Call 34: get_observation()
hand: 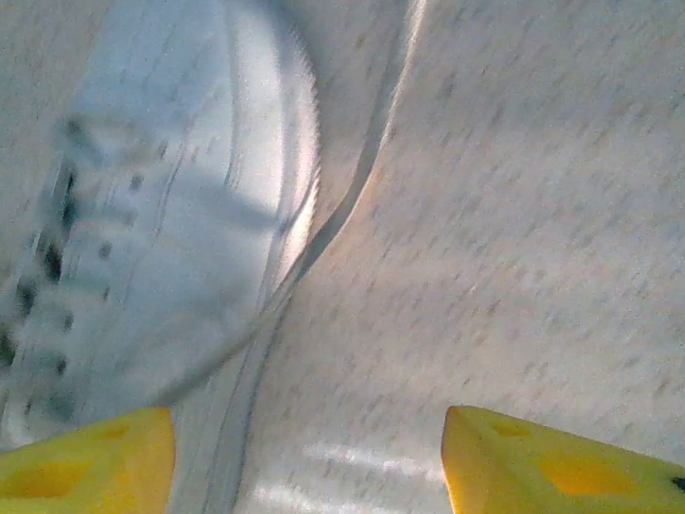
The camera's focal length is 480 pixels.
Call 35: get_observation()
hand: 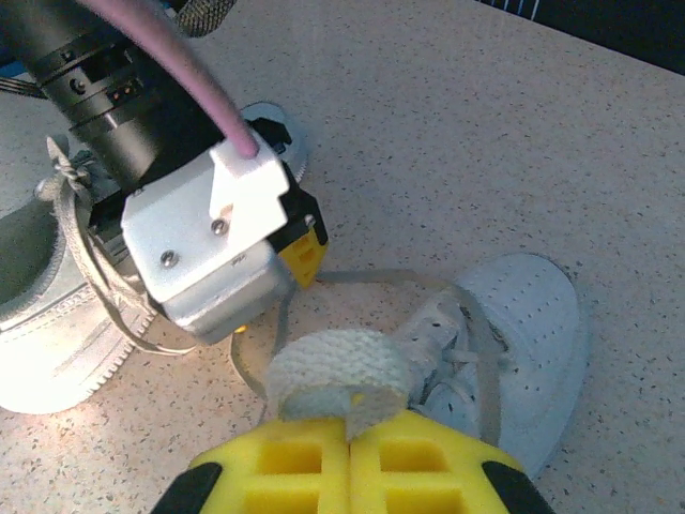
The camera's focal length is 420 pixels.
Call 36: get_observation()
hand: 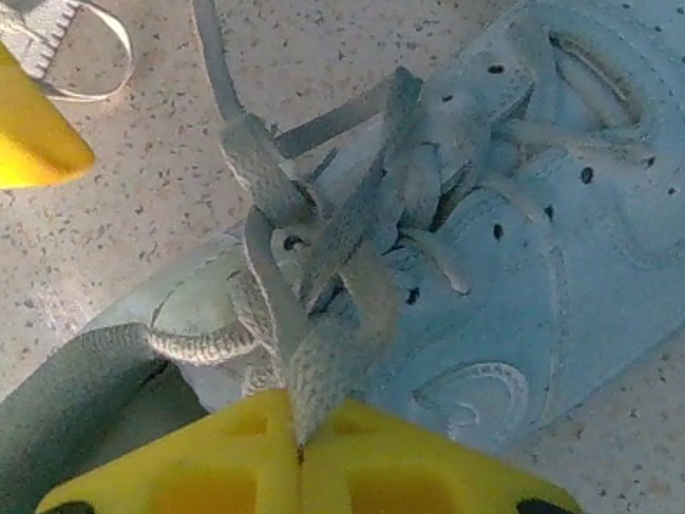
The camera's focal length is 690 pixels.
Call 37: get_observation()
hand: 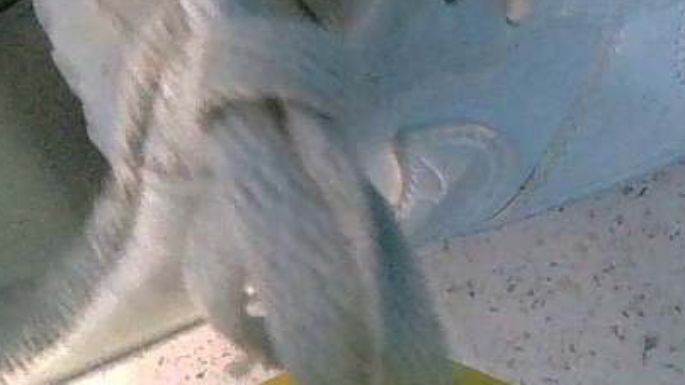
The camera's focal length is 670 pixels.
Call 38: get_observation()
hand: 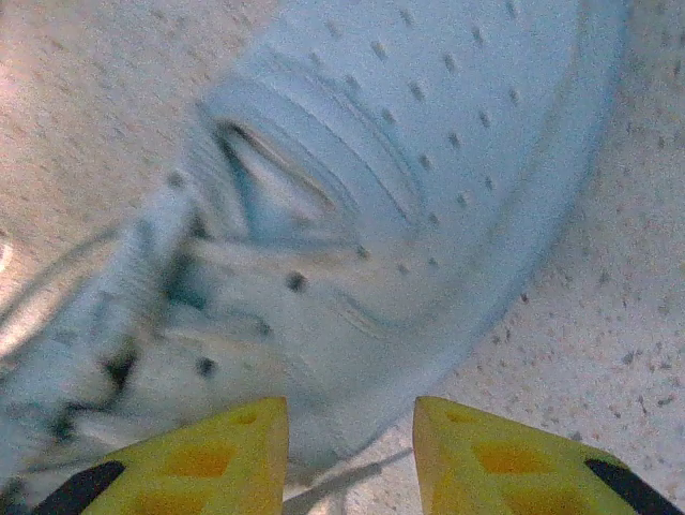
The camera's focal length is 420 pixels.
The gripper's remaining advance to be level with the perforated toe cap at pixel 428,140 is 1 cm.
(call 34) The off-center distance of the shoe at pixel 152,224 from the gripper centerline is 5 cm to the left.
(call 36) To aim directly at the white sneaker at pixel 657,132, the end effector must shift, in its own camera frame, up.
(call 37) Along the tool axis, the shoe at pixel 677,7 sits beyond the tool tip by 4 cm.
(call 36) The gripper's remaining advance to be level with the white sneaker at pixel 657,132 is 7 cm.
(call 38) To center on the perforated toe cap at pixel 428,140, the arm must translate right.
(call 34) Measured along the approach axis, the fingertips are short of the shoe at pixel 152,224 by 8 cm.
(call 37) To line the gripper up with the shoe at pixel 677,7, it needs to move 5 cm to the right.
